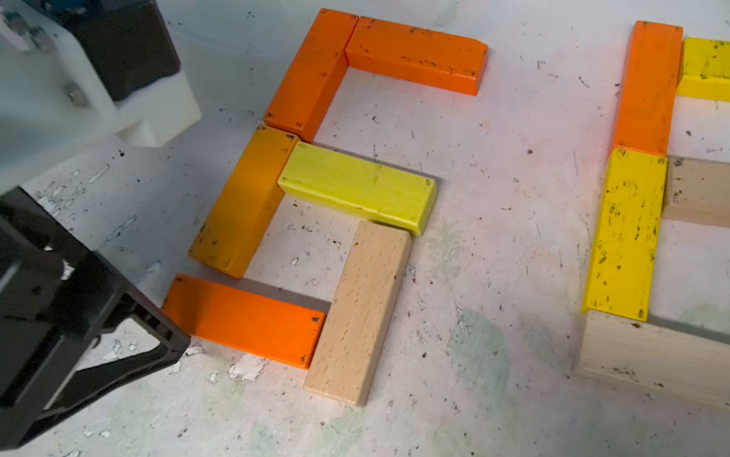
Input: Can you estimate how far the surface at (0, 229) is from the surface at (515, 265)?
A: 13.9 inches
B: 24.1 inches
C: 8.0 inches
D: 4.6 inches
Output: C
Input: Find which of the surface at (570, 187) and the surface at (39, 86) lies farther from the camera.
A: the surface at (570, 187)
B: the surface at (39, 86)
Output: A
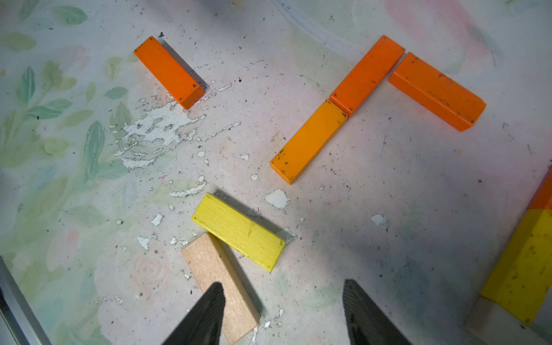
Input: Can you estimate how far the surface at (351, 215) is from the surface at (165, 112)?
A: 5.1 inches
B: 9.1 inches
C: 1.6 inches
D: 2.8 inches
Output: B
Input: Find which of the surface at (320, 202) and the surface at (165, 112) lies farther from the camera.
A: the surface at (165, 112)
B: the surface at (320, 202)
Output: A
